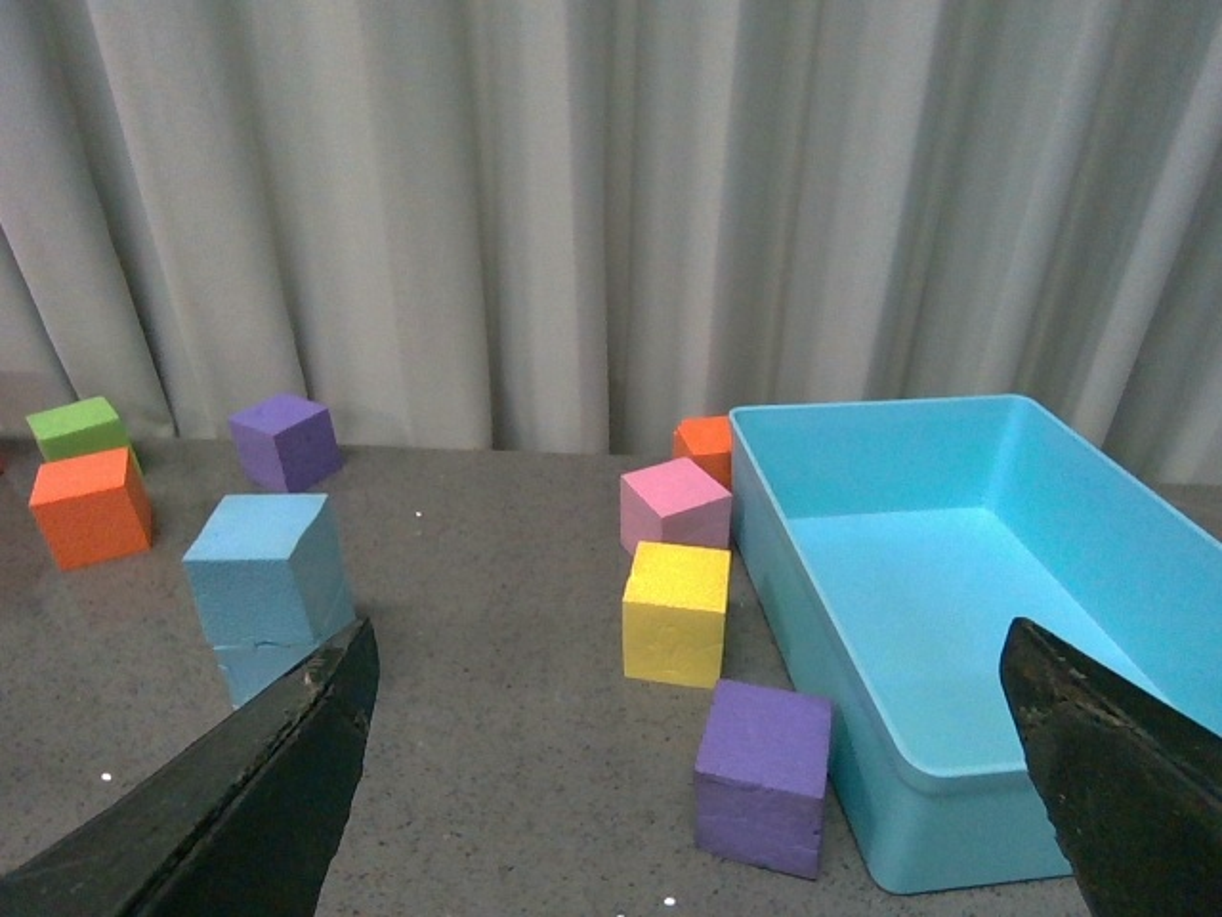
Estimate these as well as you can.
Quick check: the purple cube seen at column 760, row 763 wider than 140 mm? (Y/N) N
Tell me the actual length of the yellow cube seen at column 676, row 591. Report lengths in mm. I'd put the yellow cube seen at column 676, row 591 at 82 mm.
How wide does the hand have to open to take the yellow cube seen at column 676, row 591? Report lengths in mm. Best guess: 58 mm.
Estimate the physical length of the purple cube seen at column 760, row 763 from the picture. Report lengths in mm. I'd put the purple cube seen at column 760, row 763 at 81 mm.
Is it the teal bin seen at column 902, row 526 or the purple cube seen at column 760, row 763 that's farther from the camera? The teal bin, by depth.
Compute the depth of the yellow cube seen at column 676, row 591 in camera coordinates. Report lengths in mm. I'd estimate 442 mm.
